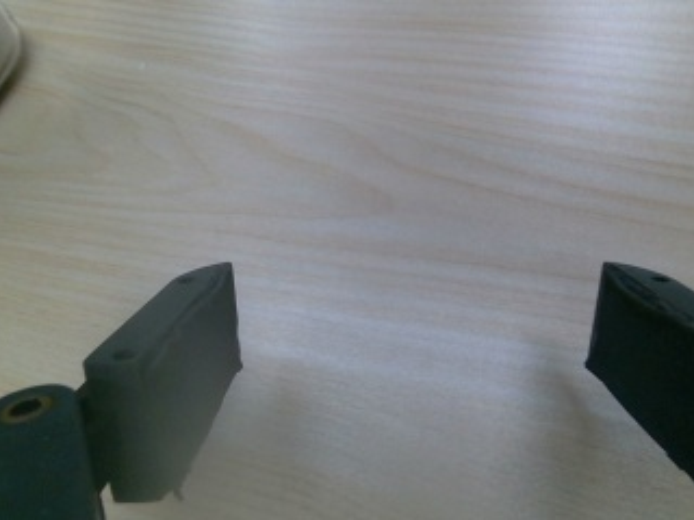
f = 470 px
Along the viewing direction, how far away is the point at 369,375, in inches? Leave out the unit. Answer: 4.6
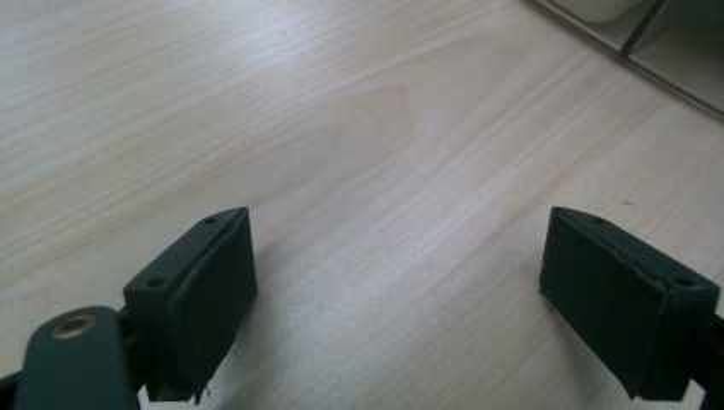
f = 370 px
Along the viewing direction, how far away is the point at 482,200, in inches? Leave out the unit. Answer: 4.7
